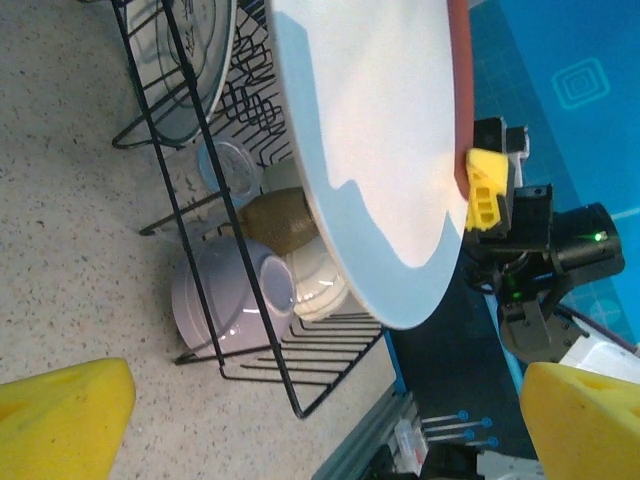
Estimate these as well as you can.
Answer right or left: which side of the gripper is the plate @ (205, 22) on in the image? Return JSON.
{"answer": "left"}

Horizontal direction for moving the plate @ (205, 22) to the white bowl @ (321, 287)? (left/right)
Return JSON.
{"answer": "right"}

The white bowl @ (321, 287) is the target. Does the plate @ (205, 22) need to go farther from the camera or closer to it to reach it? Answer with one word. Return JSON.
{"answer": "farther"}

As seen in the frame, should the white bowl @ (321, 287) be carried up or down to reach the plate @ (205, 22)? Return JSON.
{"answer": "up"}

